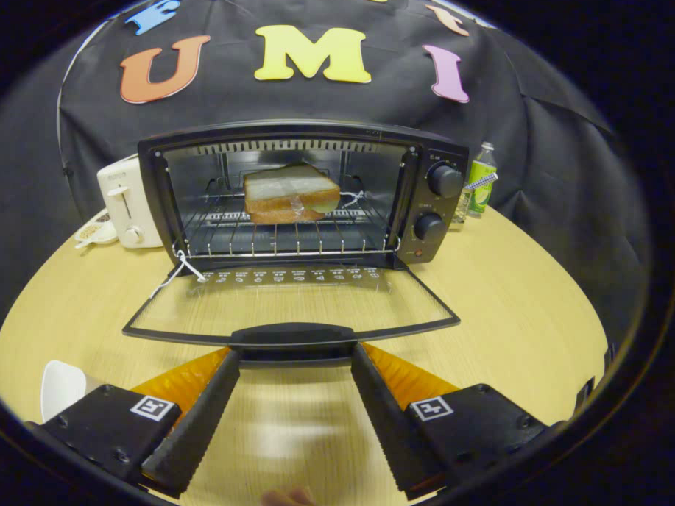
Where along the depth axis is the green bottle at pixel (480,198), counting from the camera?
Maybe 439 millimeters.

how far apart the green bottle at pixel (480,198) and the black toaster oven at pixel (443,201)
Best guess: 301 millimeters.

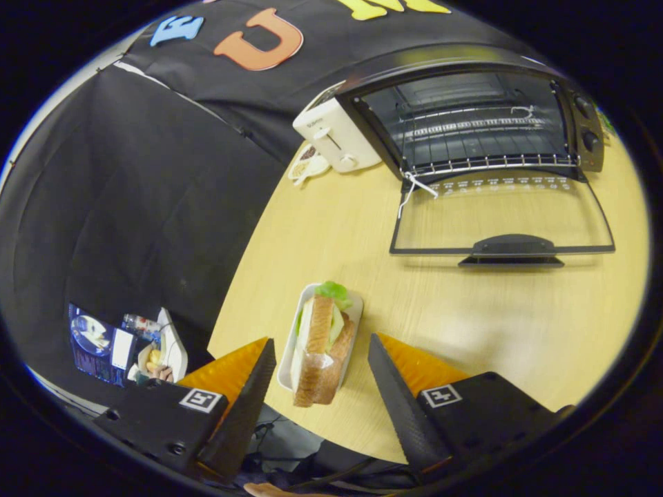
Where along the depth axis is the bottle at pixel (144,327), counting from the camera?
Maybe 562 millimeters.

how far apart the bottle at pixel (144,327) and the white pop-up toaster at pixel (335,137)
Best guess: 941 millimeters.

